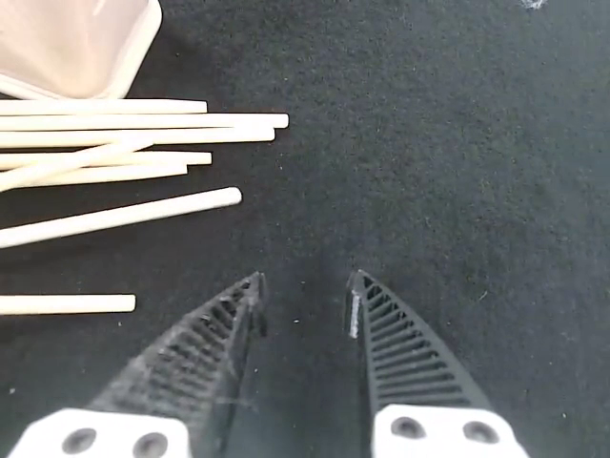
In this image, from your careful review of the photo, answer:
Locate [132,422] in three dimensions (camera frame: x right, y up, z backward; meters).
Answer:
(-0.029, -0.035, -0.076)

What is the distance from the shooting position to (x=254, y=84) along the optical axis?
0.195 meters

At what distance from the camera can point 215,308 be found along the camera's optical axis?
0.381ft

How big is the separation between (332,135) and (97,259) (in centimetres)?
10.9

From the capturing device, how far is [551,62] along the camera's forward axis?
9.41 inches

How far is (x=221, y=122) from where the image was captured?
183mm

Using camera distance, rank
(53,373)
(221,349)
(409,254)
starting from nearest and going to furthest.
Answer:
1. (221,349)
2. (53,373)
3. (409,254)

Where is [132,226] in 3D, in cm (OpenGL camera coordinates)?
(-6.3, -0.1, -16.3)

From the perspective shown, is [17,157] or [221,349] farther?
[17,157]

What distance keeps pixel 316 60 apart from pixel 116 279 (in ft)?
0.434

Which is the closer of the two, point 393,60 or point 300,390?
point 300,390

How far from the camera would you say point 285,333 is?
163 mm

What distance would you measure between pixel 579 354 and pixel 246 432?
0.473 feet

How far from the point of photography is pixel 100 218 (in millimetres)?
159

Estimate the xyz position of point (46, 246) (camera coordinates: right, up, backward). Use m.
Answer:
(-0.090, -0.009, -0.155)

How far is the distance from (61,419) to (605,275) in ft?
0.731

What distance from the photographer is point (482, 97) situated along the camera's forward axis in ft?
0.724

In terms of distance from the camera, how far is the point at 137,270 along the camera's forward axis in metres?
0.159

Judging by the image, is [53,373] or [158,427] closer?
[158,427]

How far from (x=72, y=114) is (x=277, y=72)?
88mm

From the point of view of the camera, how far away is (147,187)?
0.556 feet

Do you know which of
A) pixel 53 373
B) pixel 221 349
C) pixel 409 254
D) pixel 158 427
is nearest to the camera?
pixel 158 427

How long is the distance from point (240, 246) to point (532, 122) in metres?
0.163
